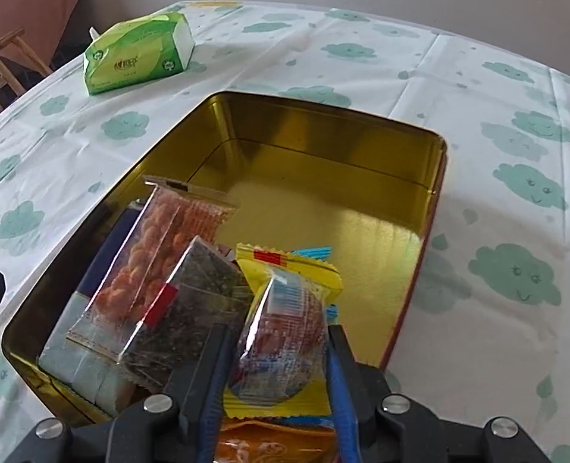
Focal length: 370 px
> Estimate the distance that separates point (94, 274) and point (466, 149). Measure in mm. No need to be exact. Spell it out.
two hundred eighty-seven millimetres
> Looking at this photo, what's the depth of point (94, 274), in mm? No need to be exact. Spell it out.
one hundred seventy-eight millimetres
> Which is farther from the spot the photo was taken from, point (466, 149) or point (322, 33)?
point (322, 33)
> Between point (322, 33) and point (242, 452), how far is it, in mm? No need to be exact. Spell it out.
four hundred seventy-seven millimetres
> Which is the more faraway one, point (242, 452) or point (256, 38)?
point (256, 38)
> What's the range from the camera to point (488, 131), in mm? No need to be exact. Spell it out.
two hundred eighty-seven millimetres
> What depth would a depth sensor at the camera report for point (322, 305), in mm? No need to be exact. Spell it out.
one hundred fourteen millimetres
